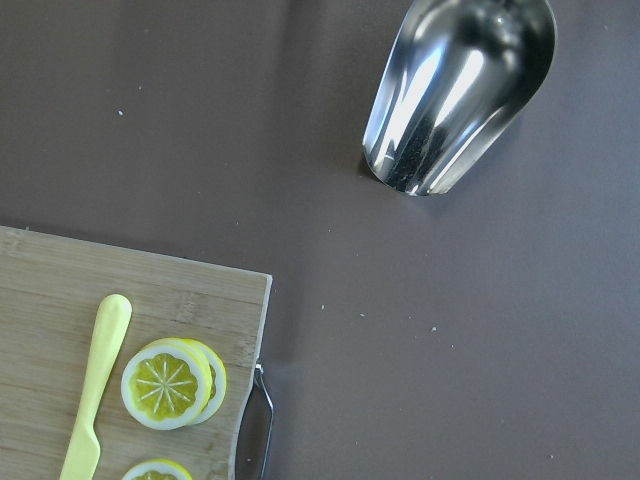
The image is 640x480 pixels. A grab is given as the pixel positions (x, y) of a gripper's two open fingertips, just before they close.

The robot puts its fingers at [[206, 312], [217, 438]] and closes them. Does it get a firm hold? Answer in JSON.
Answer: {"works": false, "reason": "slips"}

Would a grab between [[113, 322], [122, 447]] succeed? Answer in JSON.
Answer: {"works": false, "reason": "slips"}

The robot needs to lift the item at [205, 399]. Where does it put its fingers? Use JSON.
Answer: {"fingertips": [[137, 332], [215, 432]]}

